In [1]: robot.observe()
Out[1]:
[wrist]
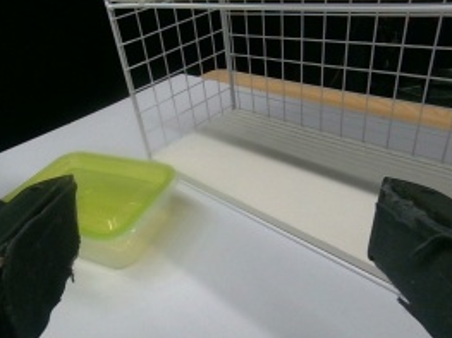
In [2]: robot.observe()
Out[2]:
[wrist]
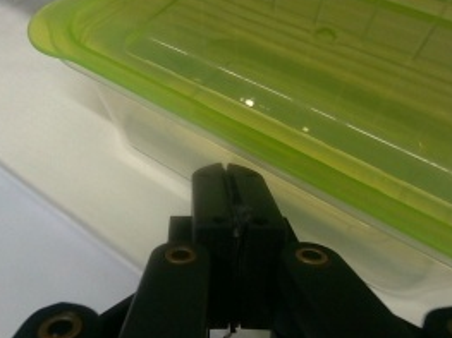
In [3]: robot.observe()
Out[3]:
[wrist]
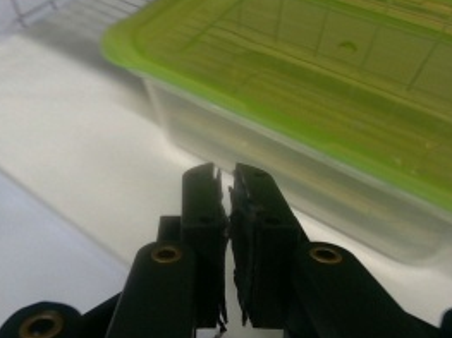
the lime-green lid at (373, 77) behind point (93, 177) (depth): 0.051 m
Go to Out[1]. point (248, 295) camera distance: 0.282 m
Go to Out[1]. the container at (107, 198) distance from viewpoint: 0.373 m
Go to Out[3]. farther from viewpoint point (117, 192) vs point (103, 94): Point (103, 94)
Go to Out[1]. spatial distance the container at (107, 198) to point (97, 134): 0.207 m
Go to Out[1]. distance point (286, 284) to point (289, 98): 0.320 m
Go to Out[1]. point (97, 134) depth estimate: 0.549 m
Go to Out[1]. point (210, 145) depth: 0.455 m
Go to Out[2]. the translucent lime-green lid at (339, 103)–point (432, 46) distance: 0.052 m
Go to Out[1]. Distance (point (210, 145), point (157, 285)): 0.203 m
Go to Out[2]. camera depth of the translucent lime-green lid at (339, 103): 0.183 m
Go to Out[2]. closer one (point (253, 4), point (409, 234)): Point (409, 234)
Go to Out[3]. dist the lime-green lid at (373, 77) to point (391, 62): 0.013 m
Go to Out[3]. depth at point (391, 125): 0.188 m
